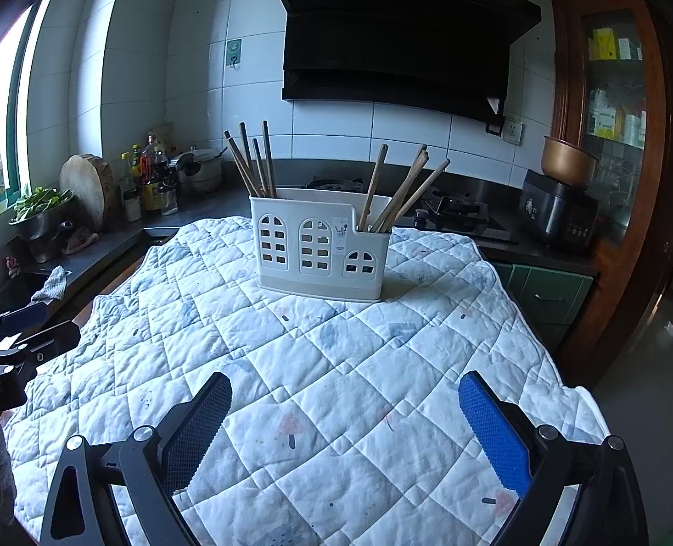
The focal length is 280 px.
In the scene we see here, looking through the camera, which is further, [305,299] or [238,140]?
[238,140]

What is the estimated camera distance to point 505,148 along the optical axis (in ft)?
3.338

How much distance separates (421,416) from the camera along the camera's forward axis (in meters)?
0.243

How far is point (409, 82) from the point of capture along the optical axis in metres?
0.894

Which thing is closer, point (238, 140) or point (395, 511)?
point (395, 511)

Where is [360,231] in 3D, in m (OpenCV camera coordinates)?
(0.031, -0.053, 0.362)

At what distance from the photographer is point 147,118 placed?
3.019 ft

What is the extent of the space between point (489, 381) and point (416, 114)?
1.087 metres

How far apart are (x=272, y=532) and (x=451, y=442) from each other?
177 millimetres

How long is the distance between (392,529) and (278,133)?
127.4 centimetres

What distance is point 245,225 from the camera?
0.671 metres

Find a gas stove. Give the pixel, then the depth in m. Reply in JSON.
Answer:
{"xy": [454, 213], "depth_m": 0.889}

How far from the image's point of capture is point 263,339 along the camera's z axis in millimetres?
331

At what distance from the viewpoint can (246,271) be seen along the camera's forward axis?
0.471m

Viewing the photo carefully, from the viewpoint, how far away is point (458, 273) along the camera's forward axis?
1.655ft

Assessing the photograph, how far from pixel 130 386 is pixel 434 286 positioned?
47.2 cm

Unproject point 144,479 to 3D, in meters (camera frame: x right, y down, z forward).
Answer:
(-0.046, 0.047, 0.041)

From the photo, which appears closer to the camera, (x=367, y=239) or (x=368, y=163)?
(x=367, y=239)

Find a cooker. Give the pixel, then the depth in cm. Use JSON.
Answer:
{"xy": [557, 208], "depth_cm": 70.1}
